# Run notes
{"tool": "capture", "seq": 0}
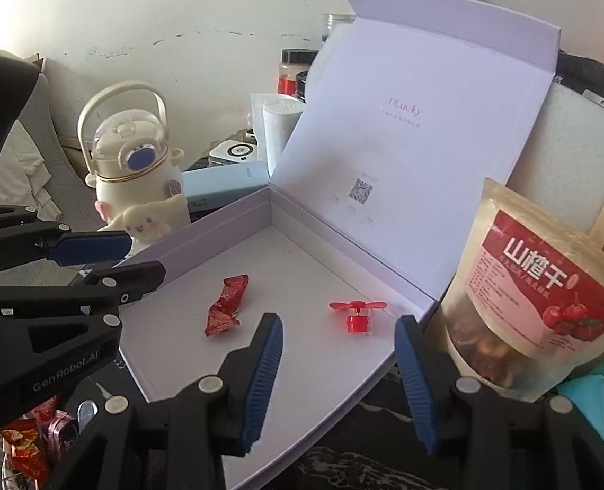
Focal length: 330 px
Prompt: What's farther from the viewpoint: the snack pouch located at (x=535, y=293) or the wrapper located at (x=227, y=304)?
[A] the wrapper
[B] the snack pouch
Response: [A]

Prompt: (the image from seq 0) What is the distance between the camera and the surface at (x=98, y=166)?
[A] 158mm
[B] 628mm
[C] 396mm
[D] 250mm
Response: [D]

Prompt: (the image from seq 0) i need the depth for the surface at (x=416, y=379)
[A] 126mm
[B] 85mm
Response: [B]

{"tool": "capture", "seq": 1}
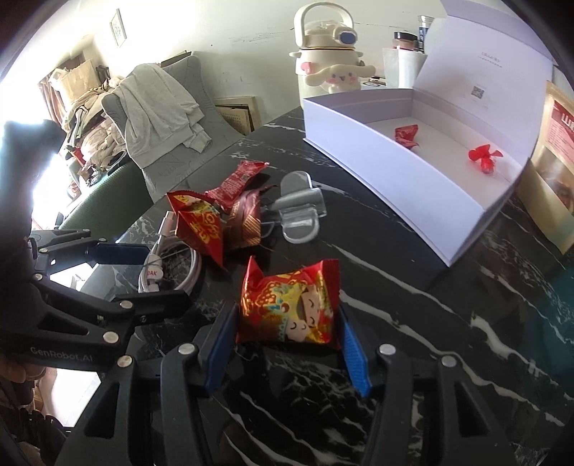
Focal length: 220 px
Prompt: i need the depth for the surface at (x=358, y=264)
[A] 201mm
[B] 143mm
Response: [B]

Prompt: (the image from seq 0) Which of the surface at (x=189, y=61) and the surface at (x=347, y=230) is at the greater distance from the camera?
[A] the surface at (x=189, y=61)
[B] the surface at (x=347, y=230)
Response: [A]

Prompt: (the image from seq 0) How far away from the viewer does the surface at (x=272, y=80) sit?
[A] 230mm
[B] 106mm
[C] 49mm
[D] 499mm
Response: [D]

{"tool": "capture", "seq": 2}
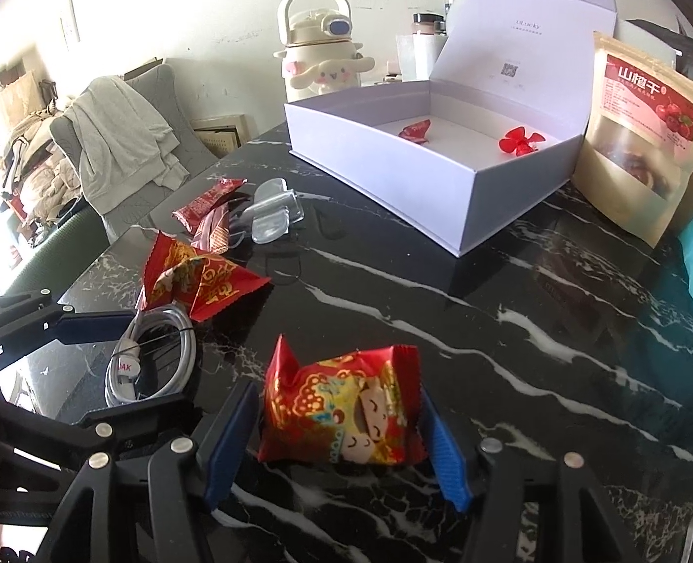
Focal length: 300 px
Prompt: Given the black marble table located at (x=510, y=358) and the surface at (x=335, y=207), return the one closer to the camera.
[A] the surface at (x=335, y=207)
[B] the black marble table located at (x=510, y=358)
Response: [B]

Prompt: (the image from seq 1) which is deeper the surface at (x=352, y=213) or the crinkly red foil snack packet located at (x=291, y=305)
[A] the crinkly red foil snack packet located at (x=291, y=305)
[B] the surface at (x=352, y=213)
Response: [B]

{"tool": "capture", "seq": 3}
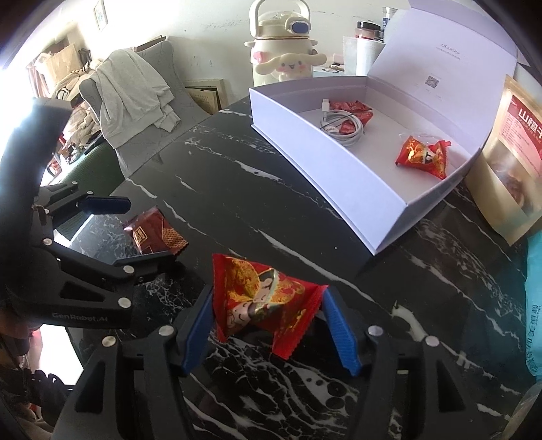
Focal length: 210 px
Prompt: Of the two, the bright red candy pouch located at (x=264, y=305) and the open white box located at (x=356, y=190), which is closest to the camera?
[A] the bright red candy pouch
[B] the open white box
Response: [A]

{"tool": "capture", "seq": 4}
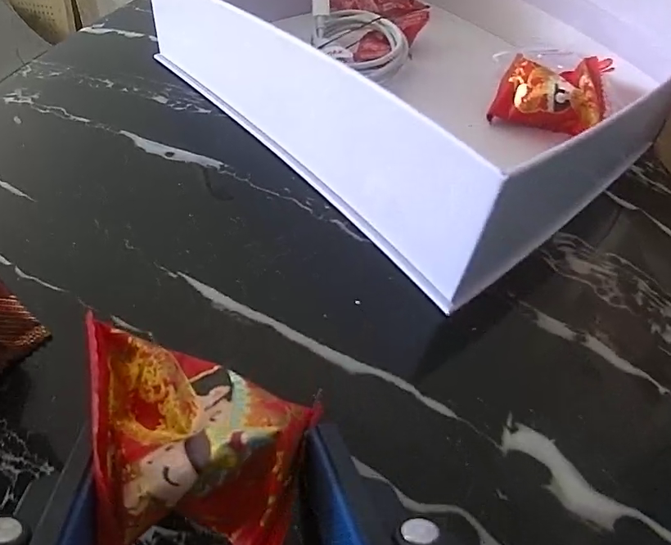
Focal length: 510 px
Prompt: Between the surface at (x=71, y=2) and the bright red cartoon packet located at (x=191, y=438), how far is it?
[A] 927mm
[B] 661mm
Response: [A]

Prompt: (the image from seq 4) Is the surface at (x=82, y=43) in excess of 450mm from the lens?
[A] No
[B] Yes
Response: [A]

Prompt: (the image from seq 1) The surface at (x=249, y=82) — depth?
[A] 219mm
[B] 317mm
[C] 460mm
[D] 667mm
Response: [D]

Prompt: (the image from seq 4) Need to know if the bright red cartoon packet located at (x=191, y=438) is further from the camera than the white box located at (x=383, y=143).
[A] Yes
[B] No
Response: [B]

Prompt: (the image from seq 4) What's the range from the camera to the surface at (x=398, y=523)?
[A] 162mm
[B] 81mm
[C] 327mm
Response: [B]

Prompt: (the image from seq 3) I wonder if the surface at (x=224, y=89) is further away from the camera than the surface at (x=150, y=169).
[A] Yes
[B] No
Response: [A]

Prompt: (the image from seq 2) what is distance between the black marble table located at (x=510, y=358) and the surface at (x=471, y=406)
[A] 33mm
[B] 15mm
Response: [A]

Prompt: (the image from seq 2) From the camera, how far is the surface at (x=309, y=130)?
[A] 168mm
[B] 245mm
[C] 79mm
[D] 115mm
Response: [B]

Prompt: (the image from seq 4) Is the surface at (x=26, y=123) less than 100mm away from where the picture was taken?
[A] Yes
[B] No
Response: [B]

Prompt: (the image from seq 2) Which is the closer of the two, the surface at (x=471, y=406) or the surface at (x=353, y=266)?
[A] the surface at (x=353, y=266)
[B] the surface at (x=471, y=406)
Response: [B]

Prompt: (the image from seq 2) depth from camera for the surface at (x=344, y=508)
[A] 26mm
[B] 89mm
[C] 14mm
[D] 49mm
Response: [B]

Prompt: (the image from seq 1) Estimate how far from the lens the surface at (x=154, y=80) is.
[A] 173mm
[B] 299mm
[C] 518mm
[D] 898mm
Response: [C]

